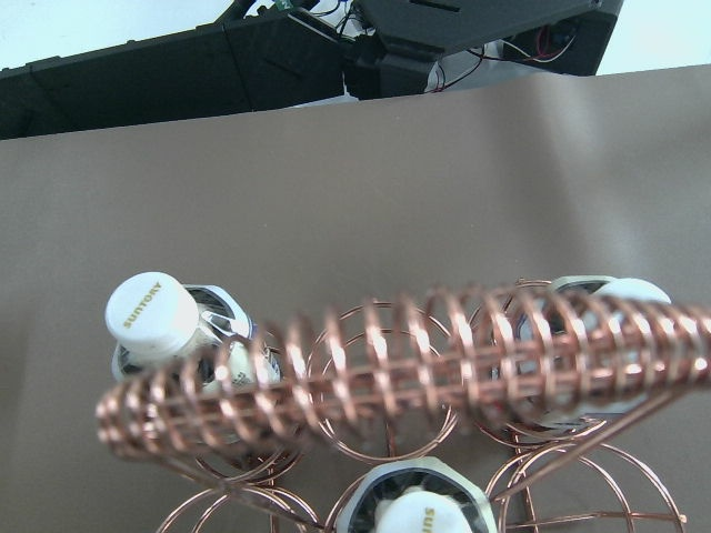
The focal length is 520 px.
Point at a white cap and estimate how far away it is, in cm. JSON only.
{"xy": [151, 311], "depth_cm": 19.2}
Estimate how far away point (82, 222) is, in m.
0.464
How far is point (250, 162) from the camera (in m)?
0.479
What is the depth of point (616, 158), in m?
0.457
